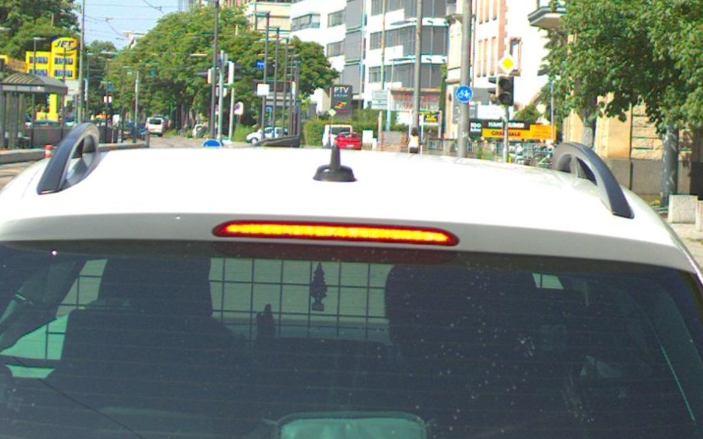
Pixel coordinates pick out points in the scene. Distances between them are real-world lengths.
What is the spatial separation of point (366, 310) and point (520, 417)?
327mm

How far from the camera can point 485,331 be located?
3823 mm

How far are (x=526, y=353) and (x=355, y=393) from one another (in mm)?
249

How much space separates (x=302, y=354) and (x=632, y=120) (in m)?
55.5

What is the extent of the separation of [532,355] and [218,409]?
49 cm

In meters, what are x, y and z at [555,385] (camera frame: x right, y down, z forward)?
(0.29, 0.23, 3.85)

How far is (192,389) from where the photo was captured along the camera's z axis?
367cm

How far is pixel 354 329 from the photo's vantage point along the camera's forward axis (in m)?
3.82

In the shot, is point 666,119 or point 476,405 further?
point 666,119

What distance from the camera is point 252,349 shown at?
3.84 m

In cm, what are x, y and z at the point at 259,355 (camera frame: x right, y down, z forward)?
(-13, 19, 378)

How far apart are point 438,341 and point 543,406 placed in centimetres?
18

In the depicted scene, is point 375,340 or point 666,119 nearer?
point 375,340

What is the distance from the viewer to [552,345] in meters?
3.91

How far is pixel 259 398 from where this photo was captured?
3.80m

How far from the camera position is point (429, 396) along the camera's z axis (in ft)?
12.5

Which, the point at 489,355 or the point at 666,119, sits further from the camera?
the point at 666,119

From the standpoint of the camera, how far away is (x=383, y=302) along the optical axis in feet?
12.6

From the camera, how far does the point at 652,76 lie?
5200 centimetres

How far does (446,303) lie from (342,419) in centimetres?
22

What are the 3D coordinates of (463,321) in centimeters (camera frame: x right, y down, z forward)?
(16, 14, 384)
